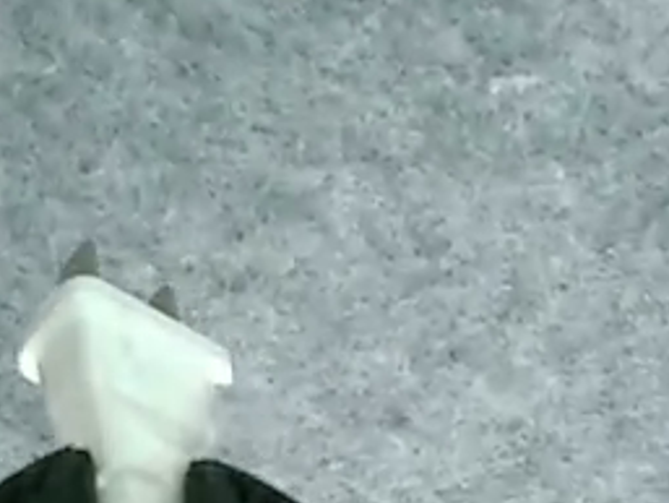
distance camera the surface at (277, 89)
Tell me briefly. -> 19.2 centimeters.
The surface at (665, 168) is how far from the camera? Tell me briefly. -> I'd say 20.0 centimeters.
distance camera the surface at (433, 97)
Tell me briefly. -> 19.4 centimeters from the camera.
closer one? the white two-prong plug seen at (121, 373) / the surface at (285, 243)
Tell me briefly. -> It's the white two-prong plug seen at (121, 373).
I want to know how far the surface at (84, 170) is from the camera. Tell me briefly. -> It's roughly 19.7 centimeters from the lens.
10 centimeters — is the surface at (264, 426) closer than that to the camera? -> no
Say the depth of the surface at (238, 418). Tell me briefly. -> That's 22.0 centimeters.
